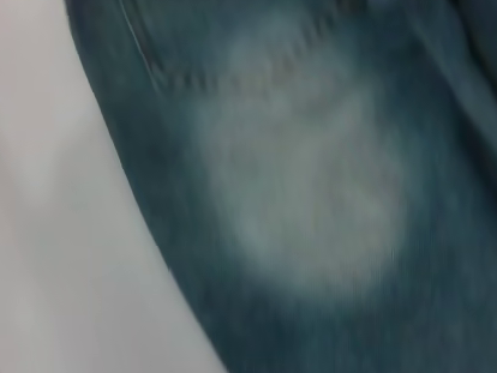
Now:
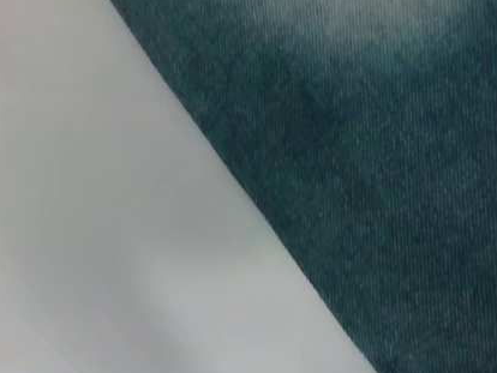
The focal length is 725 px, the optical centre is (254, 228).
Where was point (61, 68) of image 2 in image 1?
[118, 285]
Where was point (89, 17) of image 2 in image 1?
[142, 254]
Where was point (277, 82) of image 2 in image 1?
[261, 311]
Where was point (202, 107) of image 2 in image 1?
[210, 321]
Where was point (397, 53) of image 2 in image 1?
[337, 304]
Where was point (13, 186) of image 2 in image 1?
[70, 360]
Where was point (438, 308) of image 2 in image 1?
out of view
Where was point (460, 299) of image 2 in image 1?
out of view
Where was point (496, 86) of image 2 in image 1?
[394, 333]
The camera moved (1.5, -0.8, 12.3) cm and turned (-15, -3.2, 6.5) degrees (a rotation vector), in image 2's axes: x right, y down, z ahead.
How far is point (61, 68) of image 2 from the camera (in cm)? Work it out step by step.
Match in image 1: (118, 285)
Lens distortion: small
Without the rotation = (118, 285) rotated by (15, 3.2, -6.5) degrees = (155, 107)
Shift in x = 155 - 61 = 94 px
Pixels from centre = 155 - 254 = -99 px
Depth = (focal length * move right - pixels from centre * move ahead) / shift = (725 * 1.5 - (-99) * 12.3) / 94 = (1087.5 - (-1217.7)) / 94 = 2305.2 / 94 = 24.5 cm
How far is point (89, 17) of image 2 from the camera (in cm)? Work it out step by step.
Match in image 1: (142, 254)
Lens distortion: small
Without the rotation = (142, 254) rotated by (15, 3.2, -6.5) degrees = (174, 73)
Shift in x = 174 - 89 = 85 px
Pixels from centre = 174 - 254 = -80 px
Depth = (focal length * move right - pixels from centre * move ahead) / shift = (725 * 1.5 - (-80) * 12.3) / 85 = (1087.5 - (-984)) / 85 = 2071.5 / 85 = 24.4 cm
